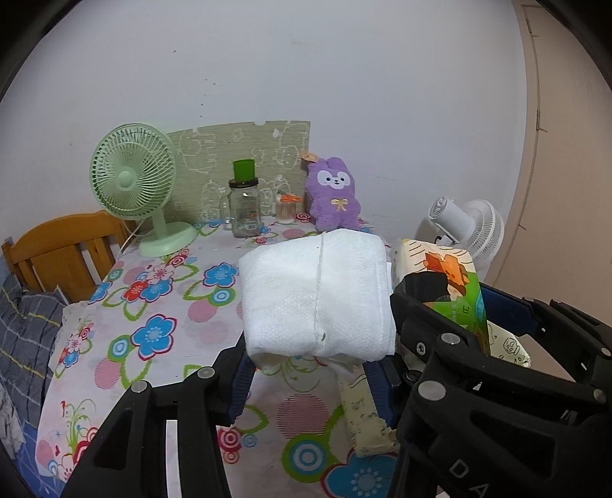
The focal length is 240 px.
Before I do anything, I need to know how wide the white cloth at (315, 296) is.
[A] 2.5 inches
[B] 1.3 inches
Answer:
[A] 2.5 inches
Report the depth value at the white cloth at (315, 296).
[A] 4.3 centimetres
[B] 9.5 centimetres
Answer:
[B] 9.5 centimetres
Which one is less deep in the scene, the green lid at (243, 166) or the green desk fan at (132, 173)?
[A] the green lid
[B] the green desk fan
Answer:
[B] the green desk fan
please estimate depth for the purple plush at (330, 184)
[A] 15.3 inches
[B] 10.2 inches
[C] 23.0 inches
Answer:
[C] 23.0 inches
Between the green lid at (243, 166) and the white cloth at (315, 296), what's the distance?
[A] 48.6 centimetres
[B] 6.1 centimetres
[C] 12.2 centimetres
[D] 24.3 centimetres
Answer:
[A] 48.6 centimetres
